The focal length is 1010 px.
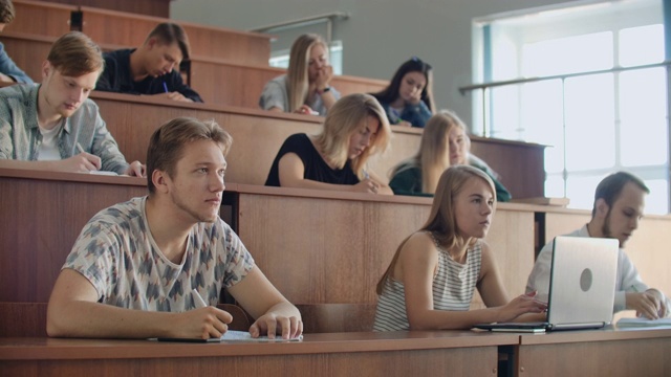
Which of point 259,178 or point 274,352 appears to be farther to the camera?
point 259,178

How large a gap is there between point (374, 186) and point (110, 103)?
98 cm

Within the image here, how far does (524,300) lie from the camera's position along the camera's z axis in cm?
245

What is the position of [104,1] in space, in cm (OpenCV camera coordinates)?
(-168, -136, 735)

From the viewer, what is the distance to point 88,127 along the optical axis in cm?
314

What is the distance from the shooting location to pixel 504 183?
15.7ft

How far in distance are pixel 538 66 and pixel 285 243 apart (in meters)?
5.17

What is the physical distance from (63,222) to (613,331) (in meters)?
1.38

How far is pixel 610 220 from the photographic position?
11.3 feet

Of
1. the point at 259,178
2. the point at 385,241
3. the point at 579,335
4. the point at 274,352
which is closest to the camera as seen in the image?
the point at 274,352

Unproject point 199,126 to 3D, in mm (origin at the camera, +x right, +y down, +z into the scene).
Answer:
(-296, -136, 2201)

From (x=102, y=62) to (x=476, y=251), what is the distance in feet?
4.01

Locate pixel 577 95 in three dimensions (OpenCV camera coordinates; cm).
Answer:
(171, -66, 713)

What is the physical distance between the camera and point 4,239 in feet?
7.91

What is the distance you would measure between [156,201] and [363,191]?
1282 millimetres

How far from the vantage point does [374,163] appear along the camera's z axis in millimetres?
4254

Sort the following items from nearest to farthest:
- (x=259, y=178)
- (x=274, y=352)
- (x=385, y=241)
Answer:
(x=274, y=352)
(x=385, y=241)
(x=259, y=178)

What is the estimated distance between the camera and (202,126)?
221cm

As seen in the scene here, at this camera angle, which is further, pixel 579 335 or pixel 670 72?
pixel 670 72

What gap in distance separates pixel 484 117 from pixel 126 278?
572 cm

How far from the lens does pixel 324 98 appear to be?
480cm

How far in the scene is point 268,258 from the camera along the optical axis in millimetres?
2867

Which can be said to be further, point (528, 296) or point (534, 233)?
point (534, 233)
